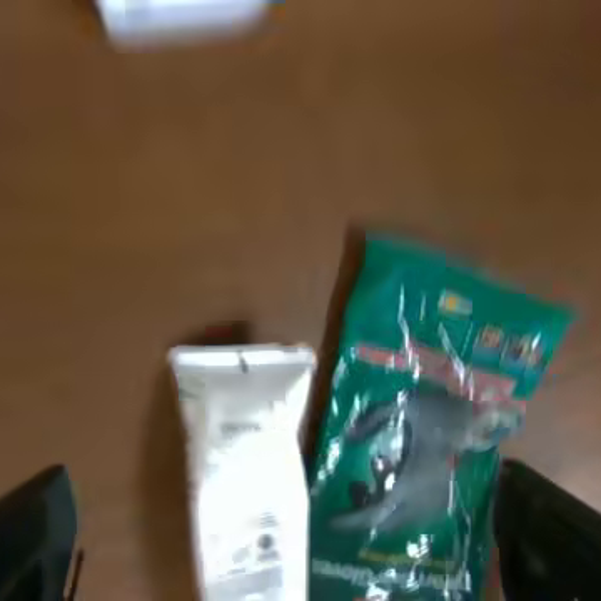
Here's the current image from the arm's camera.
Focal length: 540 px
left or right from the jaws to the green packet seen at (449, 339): right
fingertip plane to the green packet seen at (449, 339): 8.2 inches
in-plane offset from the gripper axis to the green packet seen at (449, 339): 3.8 inches to the right, then 3.5 inches down
